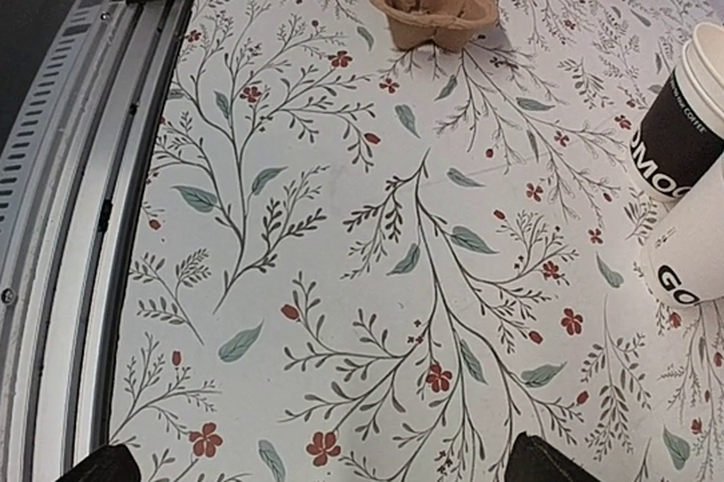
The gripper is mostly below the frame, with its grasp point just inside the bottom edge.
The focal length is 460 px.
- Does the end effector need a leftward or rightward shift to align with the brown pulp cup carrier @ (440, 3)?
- right
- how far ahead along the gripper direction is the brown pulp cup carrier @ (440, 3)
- 350 mm
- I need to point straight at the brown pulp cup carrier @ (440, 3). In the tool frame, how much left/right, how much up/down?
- right 113 mm; up 126 mm
